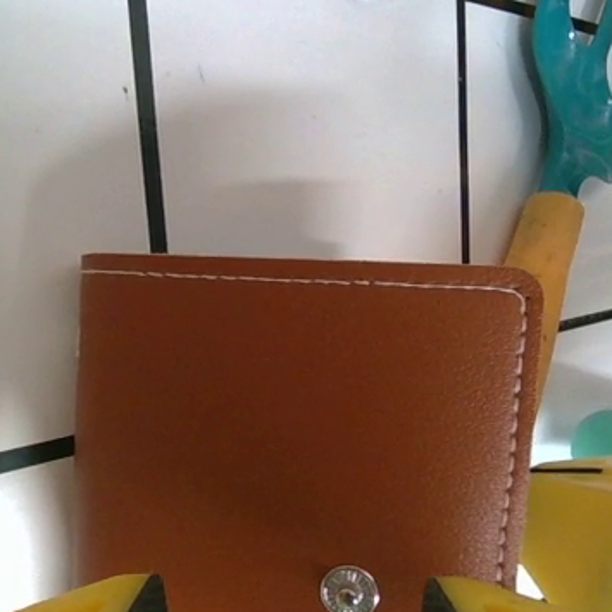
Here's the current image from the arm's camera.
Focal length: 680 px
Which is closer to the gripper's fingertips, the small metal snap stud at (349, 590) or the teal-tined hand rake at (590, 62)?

the small metal snap stud

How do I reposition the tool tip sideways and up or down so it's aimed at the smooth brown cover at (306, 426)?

right by 2 millimeters; up by 16 millimeters

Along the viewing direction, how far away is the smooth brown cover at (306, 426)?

105 millimeters

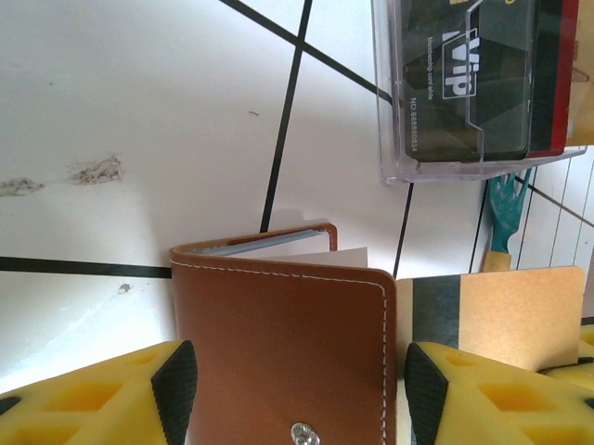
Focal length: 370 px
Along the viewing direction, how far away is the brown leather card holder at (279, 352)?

97 millimeters

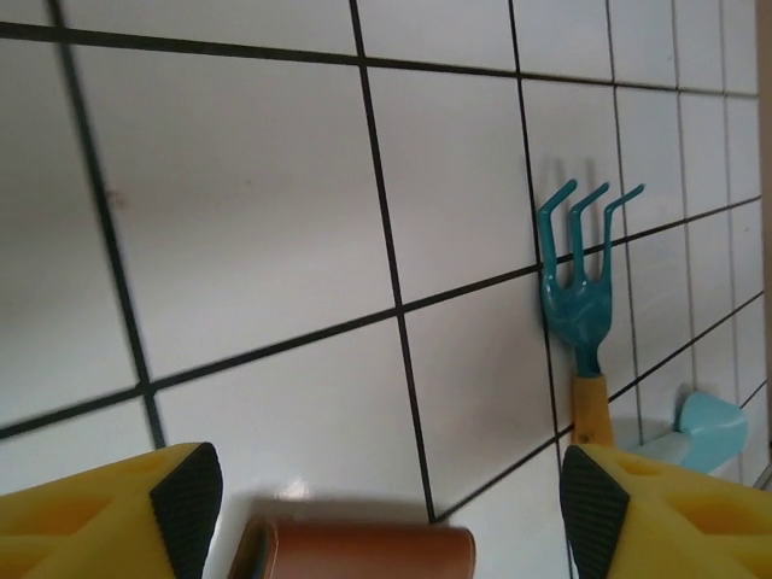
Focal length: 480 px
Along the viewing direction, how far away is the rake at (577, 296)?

268 millimeters

